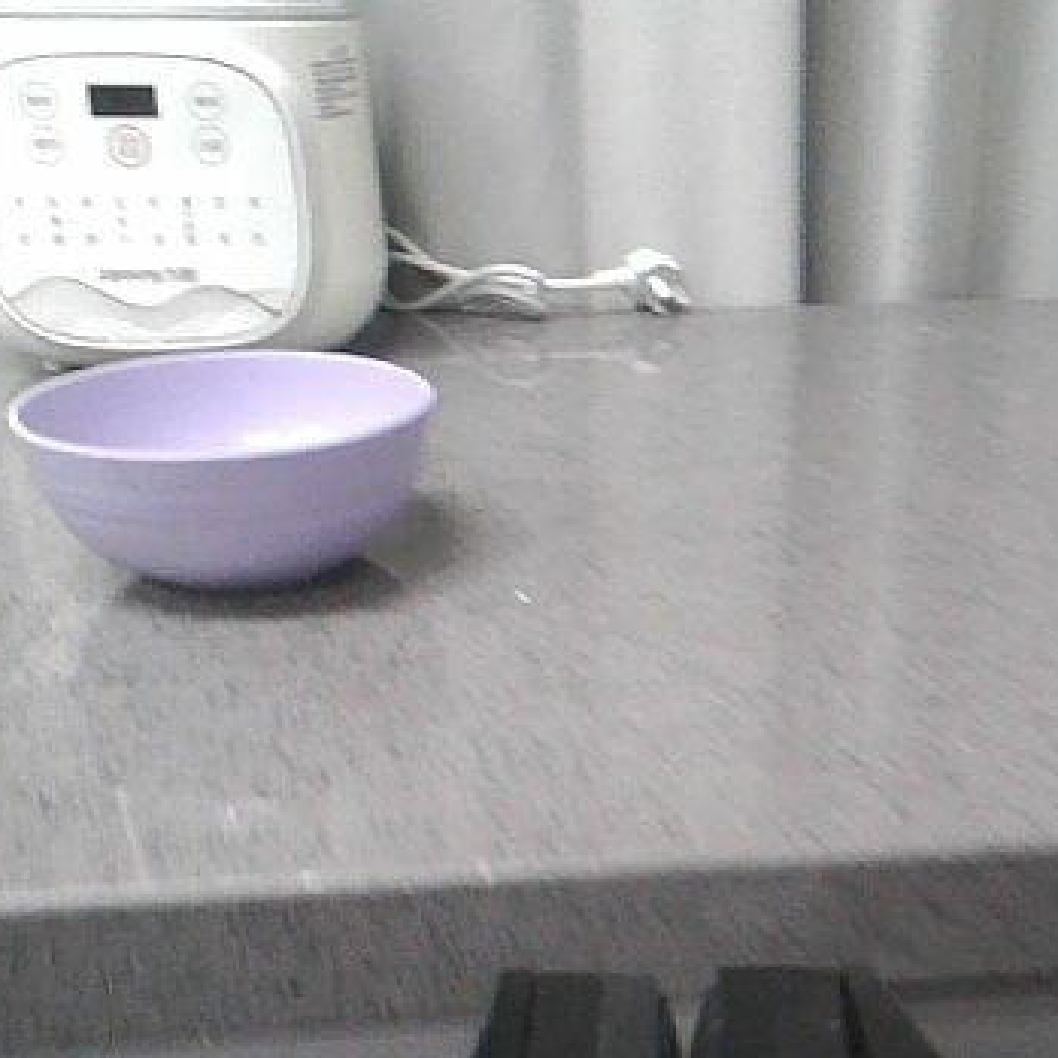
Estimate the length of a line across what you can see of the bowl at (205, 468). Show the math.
True size: about 11.4 cm
Endpoints: (34, 468), (416, 468)
Size in the image = 416 - 34 = 382 px
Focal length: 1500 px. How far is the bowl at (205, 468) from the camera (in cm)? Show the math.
Distance from the camera = focal length * true size / size in the image = 1500 * 11.4 / 382 = 44.8 cm
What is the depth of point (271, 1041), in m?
0.367
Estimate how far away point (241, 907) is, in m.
0.339
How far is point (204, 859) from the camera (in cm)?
35.0
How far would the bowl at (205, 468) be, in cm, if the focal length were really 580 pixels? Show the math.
Distance from the camera = focal length * true size / size in the image = 580 * 11.4 / 382 = 17.3 cm
